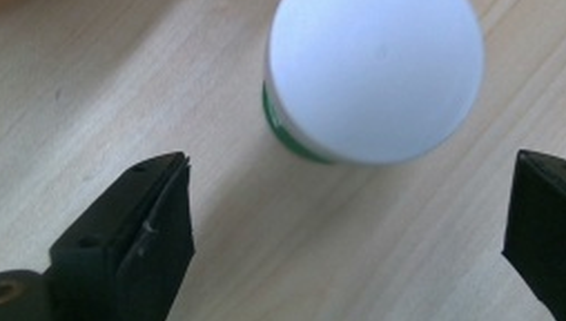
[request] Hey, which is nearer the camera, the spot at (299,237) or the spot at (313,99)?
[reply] the spot at (313,99)
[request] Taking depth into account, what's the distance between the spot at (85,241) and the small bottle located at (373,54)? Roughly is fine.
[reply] 6 cm
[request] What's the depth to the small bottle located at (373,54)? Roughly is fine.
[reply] 9 cm
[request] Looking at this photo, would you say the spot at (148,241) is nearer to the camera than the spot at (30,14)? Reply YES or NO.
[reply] YES
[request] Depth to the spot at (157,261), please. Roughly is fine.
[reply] 8 cm
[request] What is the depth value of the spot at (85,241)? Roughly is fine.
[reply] 7 cm
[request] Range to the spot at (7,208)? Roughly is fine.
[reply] 13 cm
